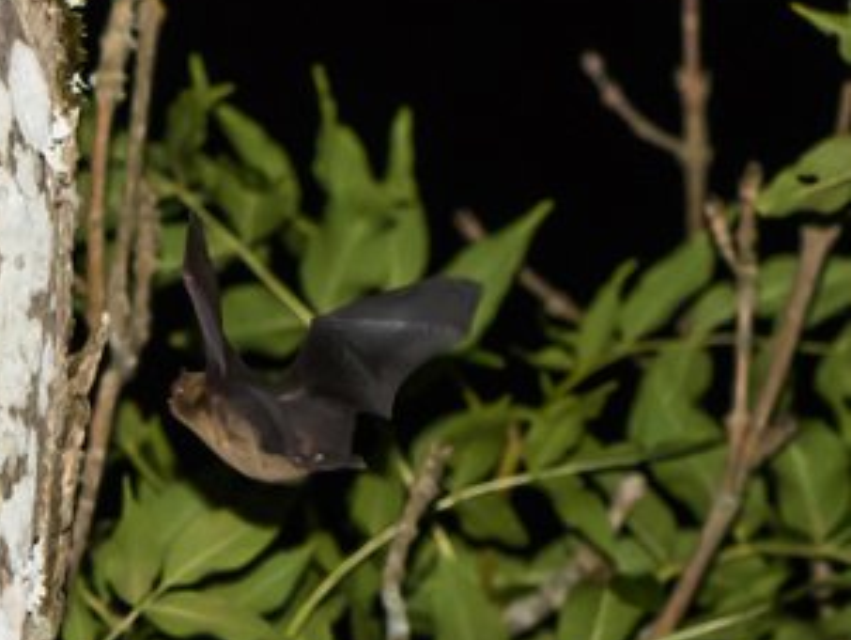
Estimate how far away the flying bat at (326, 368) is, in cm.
753.8
